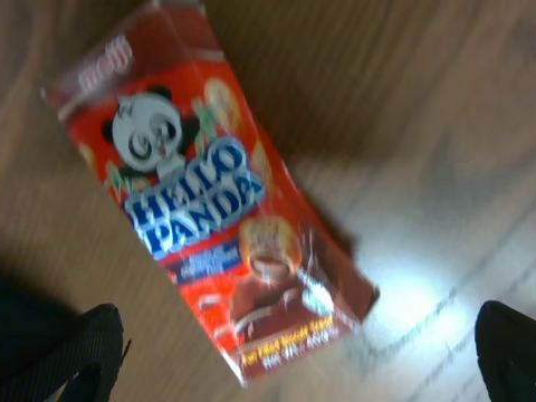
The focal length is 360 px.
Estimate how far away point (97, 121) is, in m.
0.131
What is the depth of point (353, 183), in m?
0.176
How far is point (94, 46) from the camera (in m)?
0.172
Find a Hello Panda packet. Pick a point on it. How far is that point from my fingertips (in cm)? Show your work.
Where the fingertips would meet: pixel (292, 332), depth: about 9.5 cm
Hello Panda packet: pixel (166, 133), depth: about 12.8 cm
Ahead = object depth - fingertip depth = 12.8 - 9.5 = 3.3 cm
Right of the fingertips: about -4.5 cm
Down from the fingertips: about -5.8 cm
Distance = sqrt(ahead^2 + right^2 + down^2) = sqrt(3.3^2 + (-4.5)^2 + (-5.8)^2) = 8.0 cm
